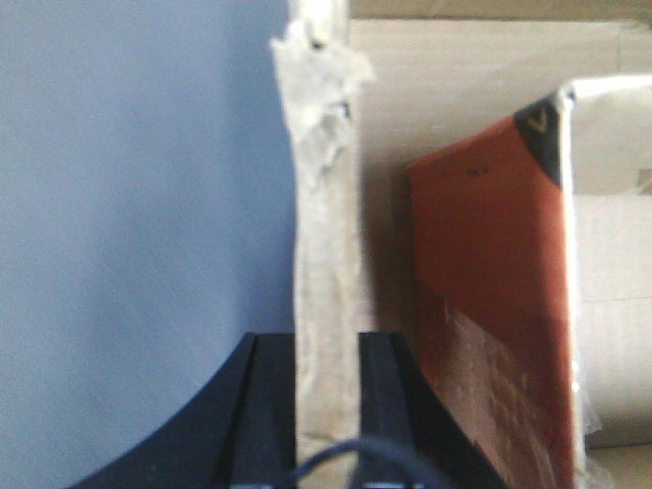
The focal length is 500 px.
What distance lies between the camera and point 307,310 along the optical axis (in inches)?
3.01

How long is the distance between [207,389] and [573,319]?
74mm

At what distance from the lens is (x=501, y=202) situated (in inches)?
5.08

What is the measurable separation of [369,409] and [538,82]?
0.238 metres

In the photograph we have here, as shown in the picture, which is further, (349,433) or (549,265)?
(549,265)

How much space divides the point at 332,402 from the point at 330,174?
35 millimetres

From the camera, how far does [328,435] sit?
0.077 metres

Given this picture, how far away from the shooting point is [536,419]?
0.402ft

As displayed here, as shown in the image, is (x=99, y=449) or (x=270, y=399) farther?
(x=99, y=449)

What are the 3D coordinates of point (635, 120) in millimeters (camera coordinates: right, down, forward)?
(80, -25, 127)

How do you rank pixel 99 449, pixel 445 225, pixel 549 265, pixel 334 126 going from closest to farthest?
pixel 334 126 → pixel 549 265 → pixel 445 225 → pixel 99 449

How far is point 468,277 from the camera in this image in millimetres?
158

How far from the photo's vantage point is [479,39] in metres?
0.264

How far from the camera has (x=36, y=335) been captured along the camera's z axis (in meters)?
0.305

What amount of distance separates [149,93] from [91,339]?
16.0 centimetres

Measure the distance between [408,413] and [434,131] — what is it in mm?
201

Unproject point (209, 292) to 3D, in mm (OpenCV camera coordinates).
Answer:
(-66, 44, 315)

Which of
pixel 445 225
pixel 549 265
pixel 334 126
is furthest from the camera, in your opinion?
pixel 445 225

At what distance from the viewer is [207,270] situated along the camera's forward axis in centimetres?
31.6

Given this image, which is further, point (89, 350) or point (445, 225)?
point (89, 350)

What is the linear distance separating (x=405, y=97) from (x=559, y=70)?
84mm

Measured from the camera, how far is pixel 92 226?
0.318 m

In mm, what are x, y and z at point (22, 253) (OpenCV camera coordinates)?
(-180, 19, 313)
